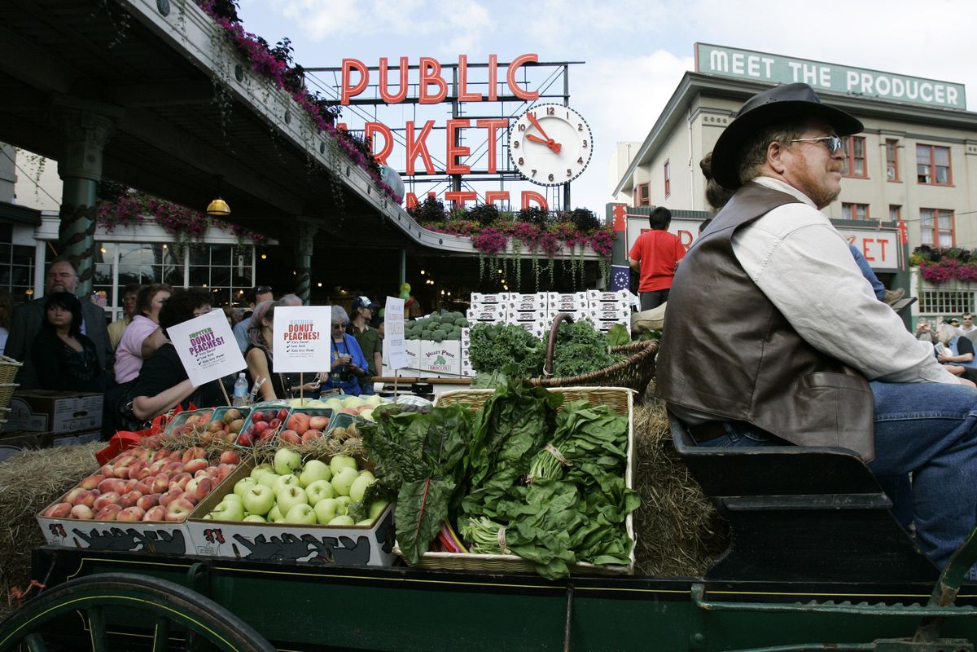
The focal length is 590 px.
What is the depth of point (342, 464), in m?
2.553
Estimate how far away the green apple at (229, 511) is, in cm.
227.5
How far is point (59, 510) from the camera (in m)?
2.430
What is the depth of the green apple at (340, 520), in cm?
214.8
